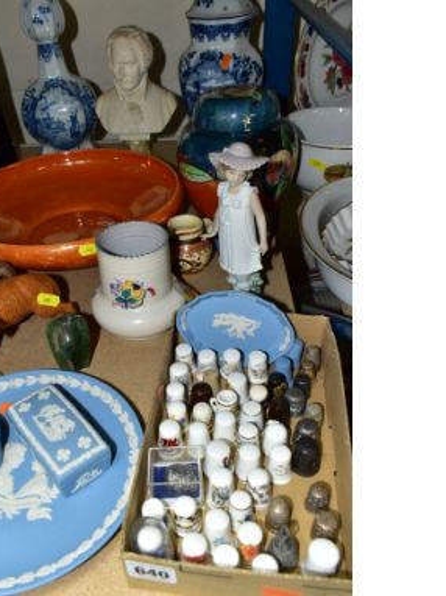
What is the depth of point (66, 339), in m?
0.694
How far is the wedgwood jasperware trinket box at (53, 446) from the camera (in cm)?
54.6
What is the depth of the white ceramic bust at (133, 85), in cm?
101.0
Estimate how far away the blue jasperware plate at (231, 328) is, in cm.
69.8
